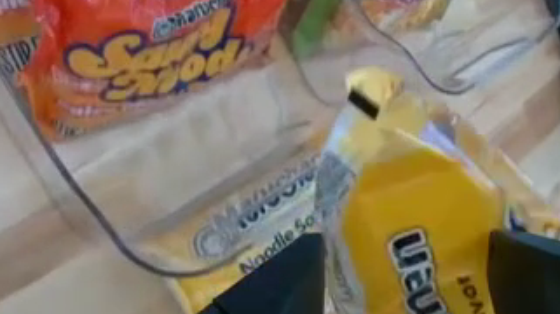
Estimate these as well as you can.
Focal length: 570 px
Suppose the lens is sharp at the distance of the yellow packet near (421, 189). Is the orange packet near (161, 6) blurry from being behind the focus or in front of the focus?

behind the focus

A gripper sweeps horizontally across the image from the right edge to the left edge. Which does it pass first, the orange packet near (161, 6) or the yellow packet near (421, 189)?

the yellow packet

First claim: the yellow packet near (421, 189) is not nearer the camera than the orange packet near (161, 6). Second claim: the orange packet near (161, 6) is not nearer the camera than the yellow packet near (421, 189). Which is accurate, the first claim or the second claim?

the second claim

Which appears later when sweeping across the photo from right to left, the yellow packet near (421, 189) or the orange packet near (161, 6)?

the orange packet

